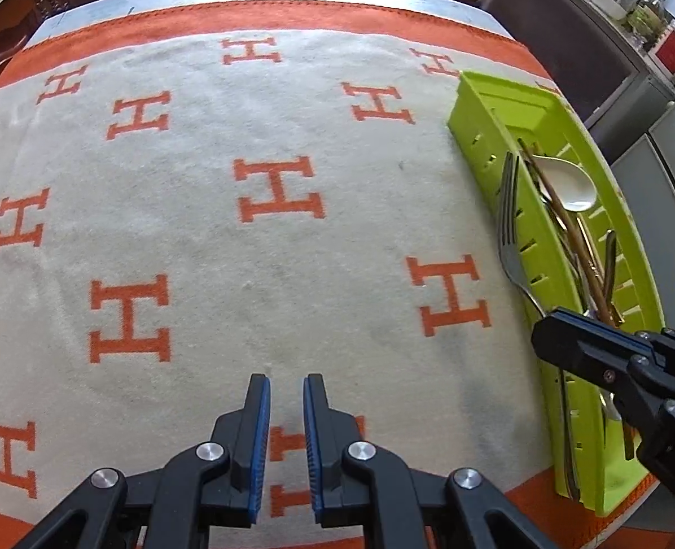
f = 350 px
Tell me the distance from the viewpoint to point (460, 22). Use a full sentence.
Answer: Measured from the camera, point (460, 22) is 33.6 centimetres away.
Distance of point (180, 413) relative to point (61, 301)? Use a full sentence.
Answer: The distance from point (61, 301) to point (180, 413) is 9.2 centimetres.
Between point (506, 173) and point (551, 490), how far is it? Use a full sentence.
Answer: The distance from point (551, 490) to point (506, 173) is 19.5 centimetres.
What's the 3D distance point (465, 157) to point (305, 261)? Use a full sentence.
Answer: The 3D distance between point (465, 157) and point (305, 261) comes to 14.7 centimetres.
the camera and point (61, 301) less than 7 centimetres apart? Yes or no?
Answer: No
